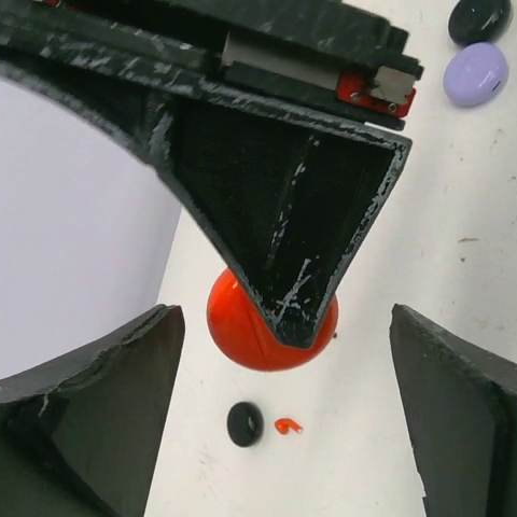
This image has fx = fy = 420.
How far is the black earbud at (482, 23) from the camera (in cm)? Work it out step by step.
Real size ≈ 4.7 cm
Edges: (448, 23), (507, 23)
Apparent size = 507 - 448 = 59 px
Distance = focal length · real size / apparent size = 420 · 4.7 / 59 = 33.5 cm
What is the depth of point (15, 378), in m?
0.08
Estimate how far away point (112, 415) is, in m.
0.09
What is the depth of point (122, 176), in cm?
62.8
